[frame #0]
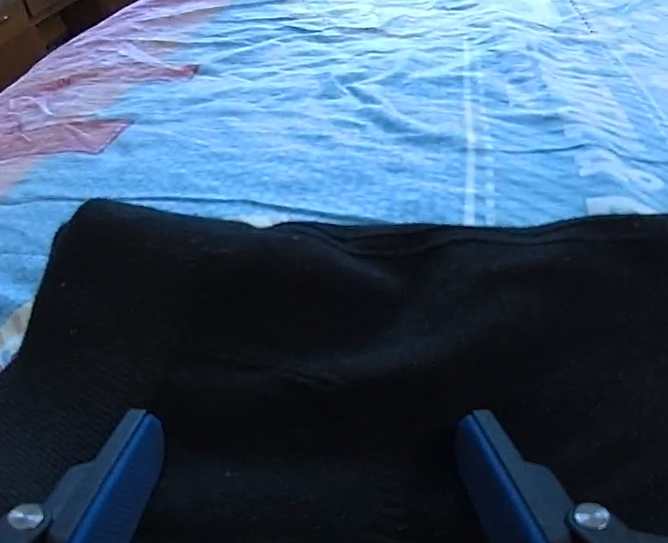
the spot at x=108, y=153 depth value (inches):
10.3
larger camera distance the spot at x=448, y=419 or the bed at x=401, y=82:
bed at x=401, y=82
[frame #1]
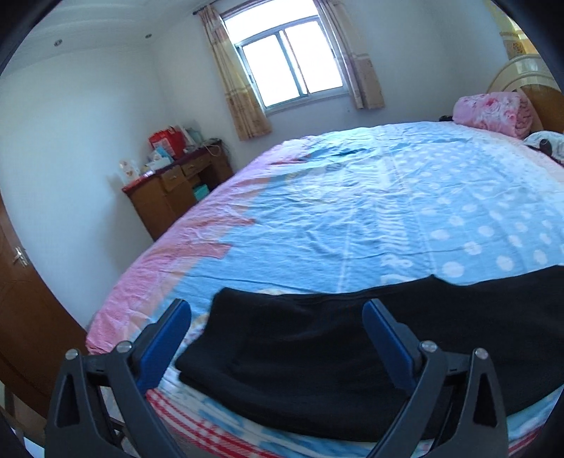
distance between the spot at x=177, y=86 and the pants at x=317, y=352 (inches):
124.5
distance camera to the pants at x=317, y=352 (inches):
7.0
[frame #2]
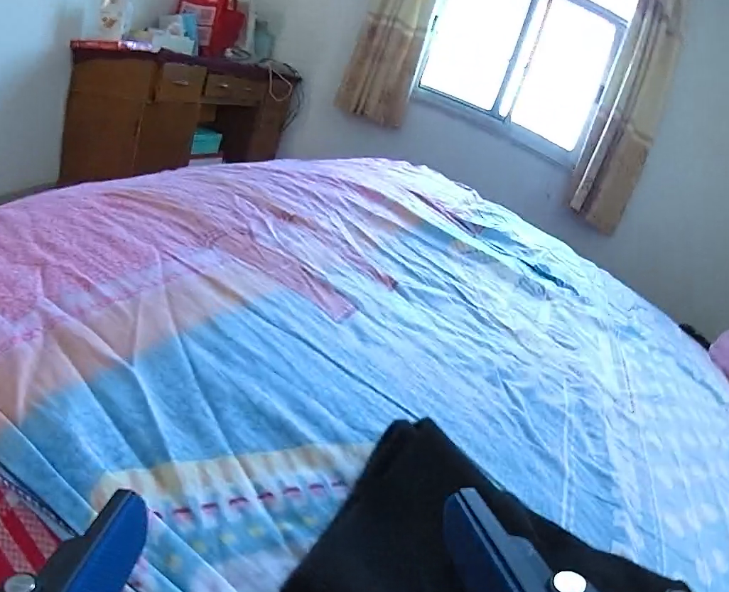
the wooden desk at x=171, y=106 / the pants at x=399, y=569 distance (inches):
72.8
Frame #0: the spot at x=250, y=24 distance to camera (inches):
17.2
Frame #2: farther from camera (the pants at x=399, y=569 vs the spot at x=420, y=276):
spot at x=420, y=276
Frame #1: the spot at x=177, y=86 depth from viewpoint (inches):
82.4
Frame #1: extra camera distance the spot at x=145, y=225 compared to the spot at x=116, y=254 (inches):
11.9
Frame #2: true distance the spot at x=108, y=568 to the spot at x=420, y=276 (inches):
17.9
